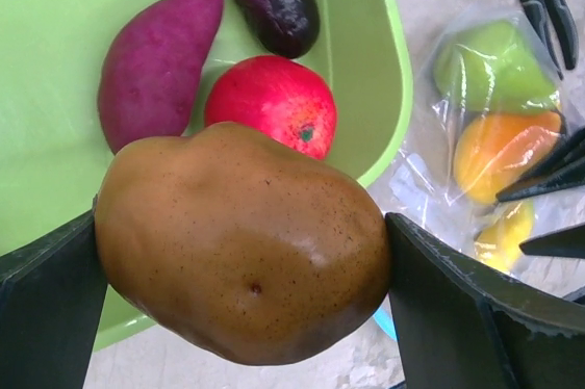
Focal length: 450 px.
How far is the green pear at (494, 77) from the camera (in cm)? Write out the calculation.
Real span ≈ 6.8 cm
Edges: (484, 25), (501, 111)
Span in pixels = √((501 − 484)² + (111 − 25)²) = 88 px
Depth = focal length × real span ÷ span in pixels = 450 × 6.8 ÷ 88 = 34.8 cm
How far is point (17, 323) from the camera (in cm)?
8.5
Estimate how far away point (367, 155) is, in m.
0.268
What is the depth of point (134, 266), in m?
0.111
